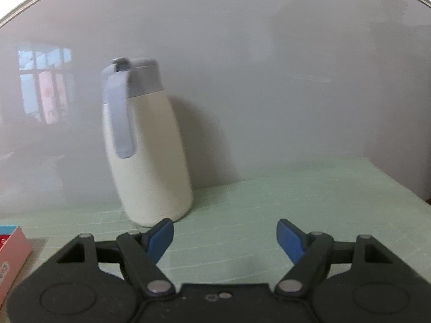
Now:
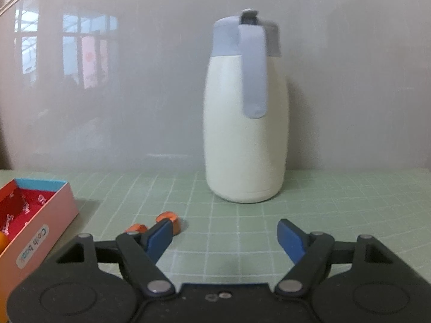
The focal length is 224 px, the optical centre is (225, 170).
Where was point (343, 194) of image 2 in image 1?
[254, 204]
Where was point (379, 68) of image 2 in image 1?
[285, 69]
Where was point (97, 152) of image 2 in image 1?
[45, 195]
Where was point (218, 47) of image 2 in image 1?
[105, 95]
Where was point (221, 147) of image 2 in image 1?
[123, 181]
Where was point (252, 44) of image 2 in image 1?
[116, 93]
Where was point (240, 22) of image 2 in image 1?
[115, 70]
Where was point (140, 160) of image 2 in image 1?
[79, 198]
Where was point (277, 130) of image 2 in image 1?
[165, 158]
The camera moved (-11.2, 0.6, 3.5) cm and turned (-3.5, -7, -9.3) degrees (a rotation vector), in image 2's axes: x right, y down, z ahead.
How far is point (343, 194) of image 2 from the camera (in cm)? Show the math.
Match in image 1: (254, 204)
Lens distortion: too large to triangulate
Depth by eye ≈ 33.9 cm
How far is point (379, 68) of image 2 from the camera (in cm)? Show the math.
Match in image 1: (285, 69)
Lens distortion: too large to triangulate
Depth by eye ≈ 34.1 cm
